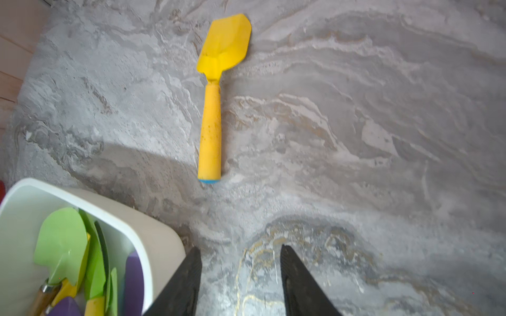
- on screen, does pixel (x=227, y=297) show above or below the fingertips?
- below
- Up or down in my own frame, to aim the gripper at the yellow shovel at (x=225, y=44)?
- up
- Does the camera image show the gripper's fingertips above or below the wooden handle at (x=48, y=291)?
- above
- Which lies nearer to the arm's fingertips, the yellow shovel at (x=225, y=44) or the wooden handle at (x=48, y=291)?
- the yellow shovel
